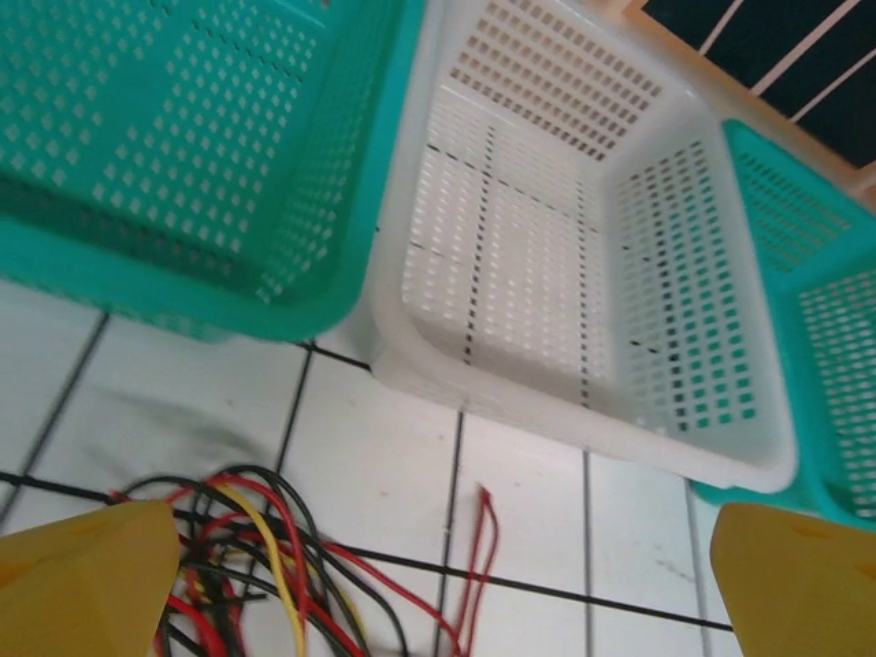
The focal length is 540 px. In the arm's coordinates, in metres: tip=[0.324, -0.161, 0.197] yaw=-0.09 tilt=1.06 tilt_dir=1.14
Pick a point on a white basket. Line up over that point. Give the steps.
White basket: at (567, 293)
Going straight down, the gripper lands at: (226, 586)
Gap right in the image ≈ 0.218 m
Gap up in the image ≈ 0.215 m
Image right, in the arm's axes = (cos(yaw), sin(yaw)) = (cos(-0.09), sin(-0.09)) = (0.996, -0.090)
Image up, in the arm's axes = (-sin(yaw), cos(yaw)) = (0.090, 0.996)
Move = gap right × image right + gap up × image up = 0.218 × (0.996, -0.090) + 0.215 × (0.090, 0.996) = (0.236, 0.195) m
Goal = tip + move = (0.324, -0.161) + (0.236, 0.195) = (0.560, 0.034) m
Distance to move = √(0.236² + 0.195²) = 0.306 m
Lined up to begin with (within 0.02 m)? 0.306 ≥ 0.02, so no
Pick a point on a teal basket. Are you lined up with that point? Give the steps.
Teal basket: at (196, 149)
Going straight down, the gripper lands at: (226, 586)
Gap right in the image ≈ -0.059 m
Gap up in the image ≈ 0.233 m
Image right, in the arm's axes = (cos(yaw), sin(yaw)) = (cos(-0.09), sin(-0.09)) = (0.996, -0.090)
Image up, in the arm's axes = (-sin(yaw), cos(yaw)) = (0.090, 0.996)
Move = gap right × image right + gap up × image up = -0.059 × (0.996, -0.090) + 0.233 × (0.090, 0.996) = (-0.038, 0.237) m
Goal = tip + move = (0.324, -0.161) + (-0.038, 0.237) = (0.286, 0.076) m
Distance to move = √((-0.038)² + 0.237²) = 0.240 m
Lined up (within 0.02 m)? 0.240 ≥ 0.02, so no
